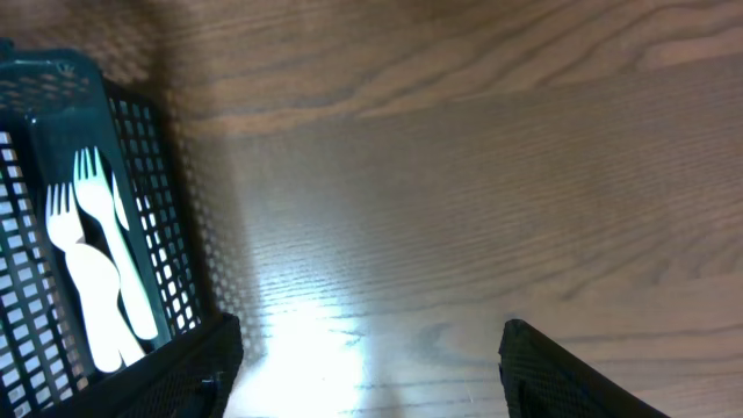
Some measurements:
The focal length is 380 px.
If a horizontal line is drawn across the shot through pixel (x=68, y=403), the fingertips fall above it.
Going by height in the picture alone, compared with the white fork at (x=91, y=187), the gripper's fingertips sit lower.
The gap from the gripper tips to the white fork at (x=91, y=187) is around 29 centimetres.
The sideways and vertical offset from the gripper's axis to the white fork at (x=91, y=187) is 21 centimetres to the left and 3 centimetres down.
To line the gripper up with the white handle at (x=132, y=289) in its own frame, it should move 19 centimetres to the left and 11 centimetres down.
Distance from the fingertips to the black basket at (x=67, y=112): 31 centimetres.
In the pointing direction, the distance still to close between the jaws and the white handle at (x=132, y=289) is 17 centimetres.
